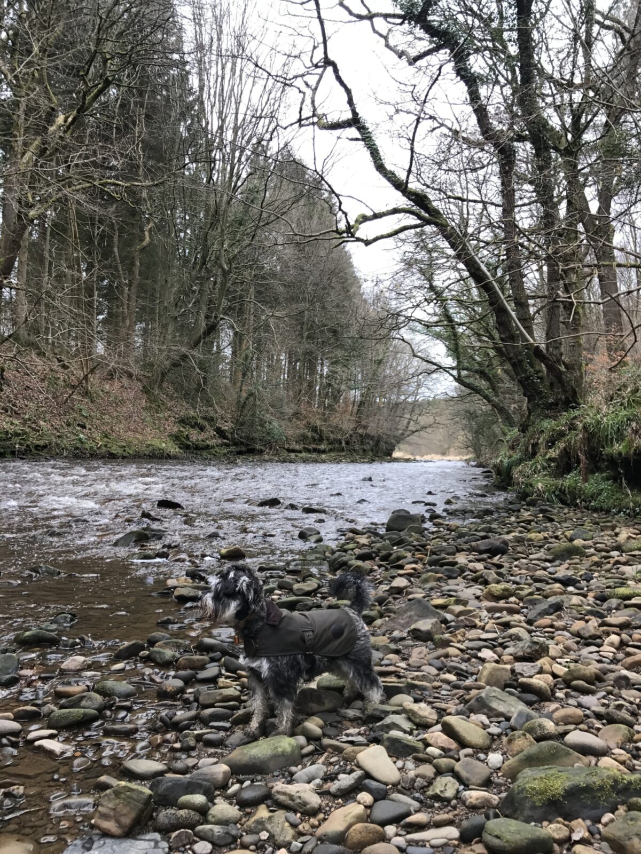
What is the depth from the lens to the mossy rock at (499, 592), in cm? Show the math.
Opposite edges: (483, 593), (515, 590)
Real size parallel to the image plane: about 37.0 cm
Size in the image = sqrt((515 - 483)^2 + (593 - 590)^2) = 32 px
Focal length: about 560 px
Distance = focal length * real size / size in the image = 560 * 37.0 / 32 = 647.5 cm
